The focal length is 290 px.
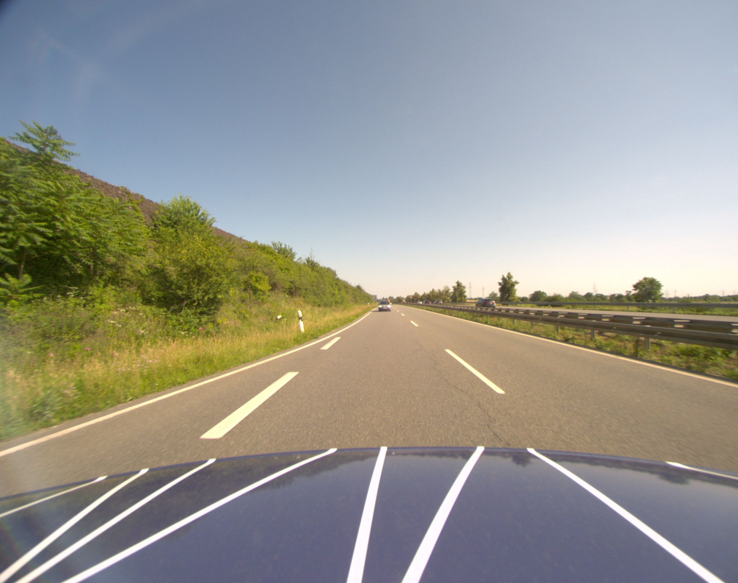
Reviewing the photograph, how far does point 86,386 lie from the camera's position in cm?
508

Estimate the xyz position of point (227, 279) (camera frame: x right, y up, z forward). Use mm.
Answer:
(-6232, 518, 13034)

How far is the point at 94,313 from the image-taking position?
960 centimetres

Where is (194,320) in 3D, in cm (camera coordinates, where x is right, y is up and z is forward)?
(-701, -117, 1192)

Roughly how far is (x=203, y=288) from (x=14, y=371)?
19.4 feet

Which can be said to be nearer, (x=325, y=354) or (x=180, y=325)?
(x=325, y=354)

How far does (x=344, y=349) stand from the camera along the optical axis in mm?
10046

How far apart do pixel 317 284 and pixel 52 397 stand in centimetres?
2560

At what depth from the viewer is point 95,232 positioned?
9108 mm

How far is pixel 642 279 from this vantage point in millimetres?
26857

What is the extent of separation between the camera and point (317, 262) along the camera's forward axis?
3910 cm

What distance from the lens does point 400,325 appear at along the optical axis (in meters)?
18.1

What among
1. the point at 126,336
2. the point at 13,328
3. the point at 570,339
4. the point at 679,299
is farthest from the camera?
the point at 679,299

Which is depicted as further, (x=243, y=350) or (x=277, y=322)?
(x=277, y=322)

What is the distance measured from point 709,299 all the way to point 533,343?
2579 centimetres

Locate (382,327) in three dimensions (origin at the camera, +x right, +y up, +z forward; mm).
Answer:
(802, -2178, 17228)

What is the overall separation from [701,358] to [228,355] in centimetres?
1172

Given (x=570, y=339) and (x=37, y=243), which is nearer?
(x=37, y=243)

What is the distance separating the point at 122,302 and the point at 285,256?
20.1 metres

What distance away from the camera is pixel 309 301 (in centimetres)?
2590

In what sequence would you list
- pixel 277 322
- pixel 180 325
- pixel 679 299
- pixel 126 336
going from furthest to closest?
1. pixel 679 299
2. pixel 277 322
3. pixel 180 325
4. pixel 126 336

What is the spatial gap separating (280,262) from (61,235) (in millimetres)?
18178

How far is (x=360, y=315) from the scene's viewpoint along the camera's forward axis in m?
29.3
